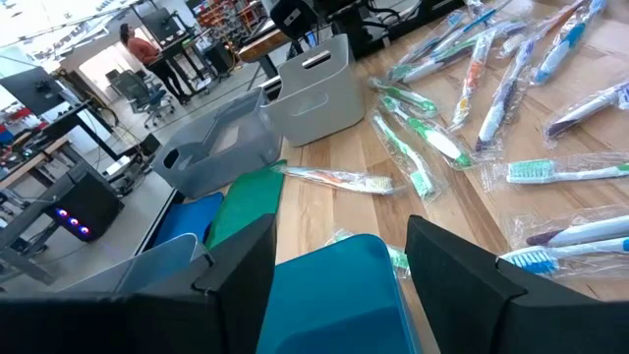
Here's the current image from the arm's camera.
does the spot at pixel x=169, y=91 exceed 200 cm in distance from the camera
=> Yes
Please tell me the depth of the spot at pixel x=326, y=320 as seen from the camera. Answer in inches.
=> 9.4 in
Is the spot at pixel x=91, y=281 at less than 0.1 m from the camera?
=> No
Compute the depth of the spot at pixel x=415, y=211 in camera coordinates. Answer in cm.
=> 28.7 cm
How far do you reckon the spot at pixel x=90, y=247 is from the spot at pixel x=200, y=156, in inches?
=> 126.5 in
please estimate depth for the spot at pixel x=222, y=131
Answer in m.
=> 0.745 m
